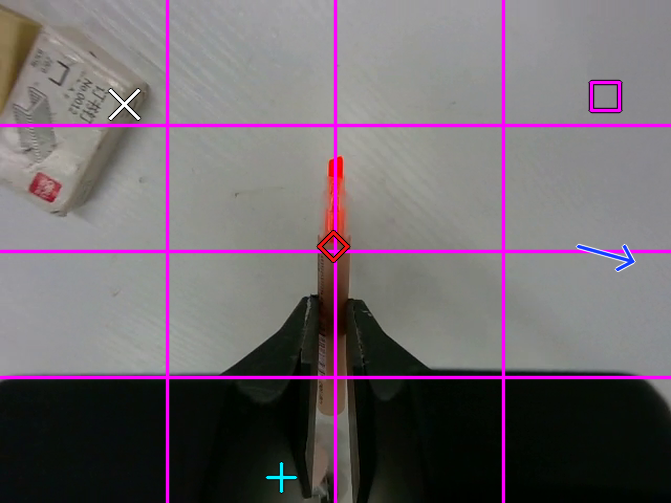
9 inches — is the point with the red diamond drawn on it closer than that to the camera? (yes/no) yes
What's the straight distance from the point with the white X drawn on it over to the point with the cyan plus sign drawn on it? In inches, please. roughly 4.8 inches
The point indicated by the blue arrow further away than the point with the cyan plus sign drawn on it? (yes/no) yes
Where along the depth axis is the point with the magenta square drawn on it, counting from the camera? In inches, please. roughly 6.2 inches
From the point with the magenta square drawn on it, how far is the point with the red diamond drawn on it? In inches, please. roughly 4.9 inches
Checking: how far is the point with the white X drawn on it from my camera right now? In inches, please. roughly 5.2 inches
